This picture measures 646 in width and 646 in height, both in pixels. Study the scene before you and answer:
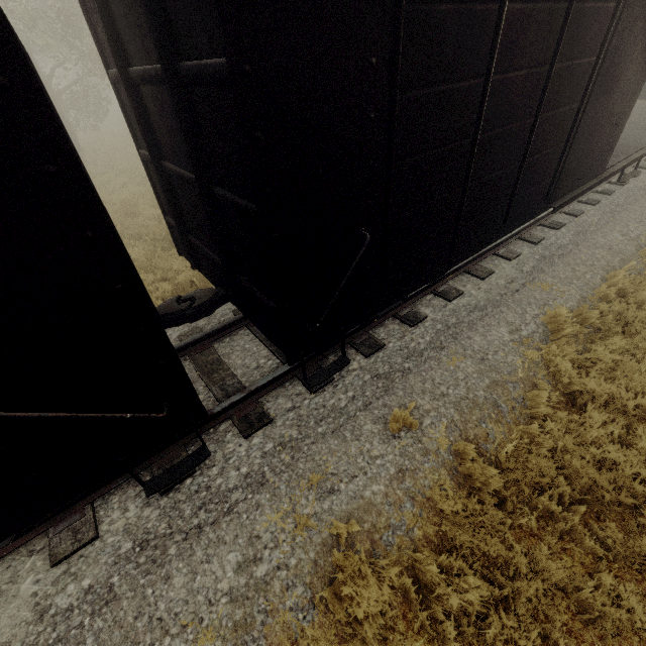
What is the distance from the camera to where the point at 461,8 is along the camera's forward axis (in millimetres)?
2566

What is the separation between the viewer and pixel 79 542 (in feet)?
10.5

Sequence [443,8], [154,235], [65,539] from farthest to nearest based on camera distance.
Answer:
[154,235], [65,539], [443,8]

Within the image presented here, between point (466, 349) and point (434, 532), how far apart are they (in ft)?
8.71

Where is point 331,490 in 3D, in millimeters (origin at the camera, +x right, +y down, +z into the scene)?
(96, 1871, 3617)

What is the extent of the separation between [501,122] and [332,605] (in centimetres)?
520

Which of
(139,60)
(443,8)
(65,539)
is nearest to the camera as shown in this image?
(443,8)

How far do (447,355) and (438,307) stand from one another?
1.06 metres

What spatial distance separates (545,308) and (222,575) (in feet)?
20.3

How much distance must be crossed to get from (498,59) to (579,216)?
6.95 m

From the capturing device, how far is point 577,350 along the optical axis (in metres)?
5.11

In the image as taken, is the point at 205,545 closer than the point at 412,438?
Yes

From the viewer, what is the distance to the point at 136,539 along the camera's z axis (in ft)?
10.7

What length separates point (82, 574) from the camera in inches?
120

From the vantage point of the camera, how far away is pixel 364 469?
12.4 ft

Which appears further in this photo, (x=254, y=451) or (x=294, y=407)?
(x=294, y=407)

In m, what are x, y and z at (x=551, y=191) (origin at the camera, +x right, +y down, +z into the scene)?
(3.91, -2.25, 5.52)

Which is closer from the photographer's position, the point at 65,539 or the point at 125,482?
the point at 65,539

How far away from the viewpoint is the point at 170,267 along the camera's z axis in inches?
321

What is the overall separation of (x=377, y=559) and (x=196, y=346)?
3854mm

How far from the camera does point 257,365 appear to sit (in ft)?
16.2

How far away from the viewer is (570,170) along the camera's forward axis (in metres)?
5.54

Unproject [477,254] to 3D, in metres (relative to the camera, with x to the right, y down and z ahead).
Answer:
(3.16, -1.39, 6.59)
